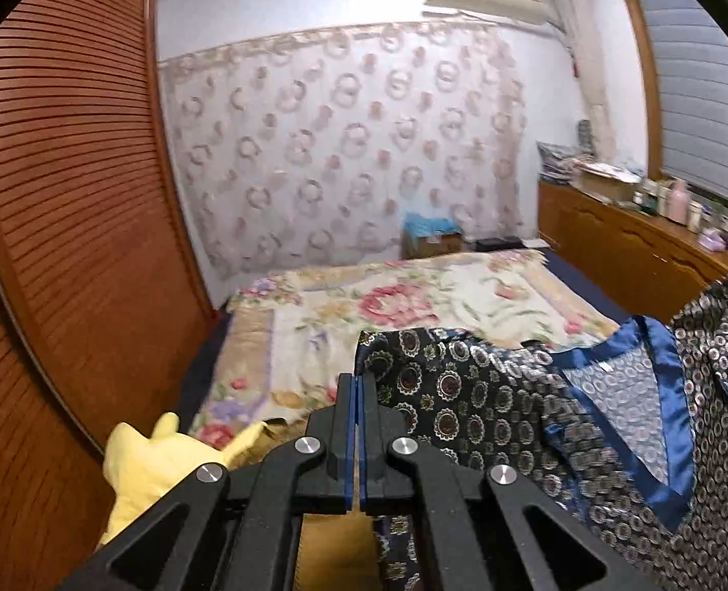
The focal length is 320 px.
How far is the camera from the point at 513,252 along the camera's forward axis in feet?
4.610

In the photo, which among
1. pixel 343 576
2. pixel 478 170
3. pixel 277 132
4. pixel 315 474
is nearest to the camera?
pixel 315 474

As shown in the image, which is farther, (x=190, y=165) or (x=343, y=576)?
(x=190, y=165)

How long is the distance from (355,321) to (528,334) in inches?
21.71

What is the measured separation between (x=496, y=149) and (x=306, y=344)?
175.0cm

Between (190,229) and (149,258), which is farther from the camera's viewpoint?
(190,229)

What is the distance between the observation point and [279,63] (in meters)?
1.456

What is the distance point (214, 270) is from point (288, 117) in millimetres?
1115

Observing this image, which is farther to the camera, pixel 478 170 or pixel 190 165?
pixel 478 170

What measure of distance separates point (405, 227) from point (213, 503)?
79.70 inches

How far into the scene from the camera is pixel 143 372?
2.079 feet

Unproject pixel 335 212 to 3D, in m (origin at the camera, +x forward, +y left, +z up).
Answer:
(1.915, 0.175, 0.512)

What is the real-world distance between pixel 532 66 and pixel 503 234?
1.295 meters

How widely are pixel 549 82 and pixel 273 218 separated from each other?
7.209 feet

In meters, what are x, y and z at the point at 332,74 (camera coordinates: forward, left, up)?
(1.533, 0.174, 1.312)

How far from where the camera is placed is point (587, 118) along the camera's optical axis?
5.390ft

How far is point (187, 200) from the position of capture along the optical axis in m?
1.749

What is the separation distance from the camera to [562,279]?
114.4 cm

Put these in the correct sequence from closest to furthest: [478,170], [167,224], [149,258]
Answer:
[149,258] < [167,224] < [478,170]

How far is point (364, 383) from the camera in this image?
111mm

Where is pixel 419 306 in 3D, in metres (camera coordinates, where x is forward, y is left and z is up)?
(1.069, -0.188, -0.038)

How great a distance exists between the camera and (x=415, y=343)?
14.2cm

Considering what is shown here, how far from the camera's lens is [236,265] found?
6.532ft
